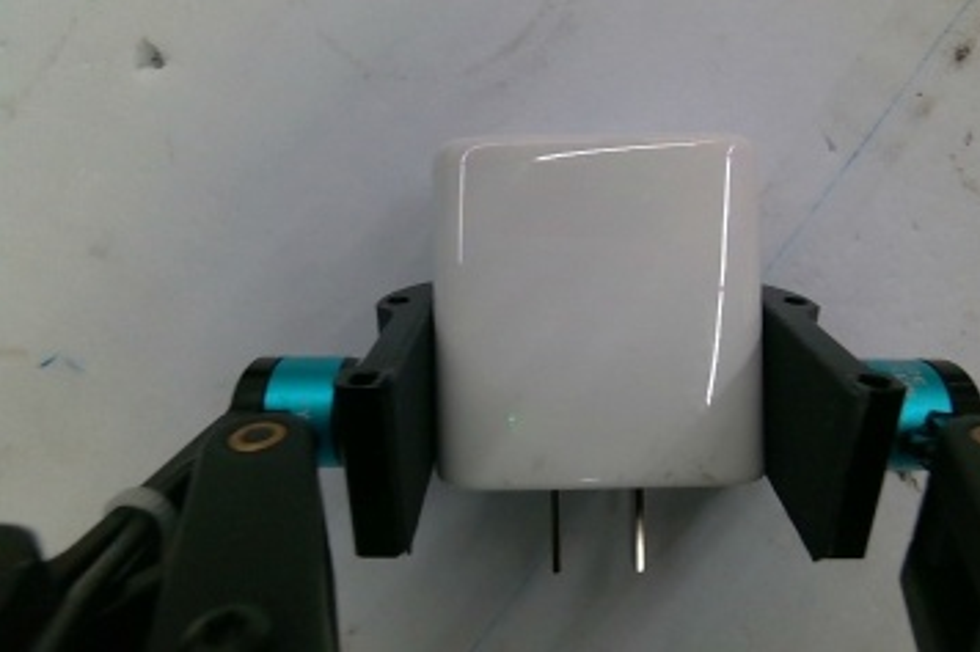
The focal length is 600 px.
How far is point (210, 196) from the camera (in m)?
0.110
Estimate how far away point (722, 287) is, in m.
0.078
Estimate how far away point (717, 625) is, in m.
0.106
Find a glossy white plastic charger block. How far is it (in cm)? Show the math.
Pixel: (598, 270)
Edges: (595, 140), (600, 489)
Size in pixels = sqrt((600 - 595)**2 + (489 - 140)**2) = 349 px
True size ~ 4.6 cm
Distance from the camera = focal length * true size / size in pixels = 600 * 4.6 / 349 = 7.9 cm
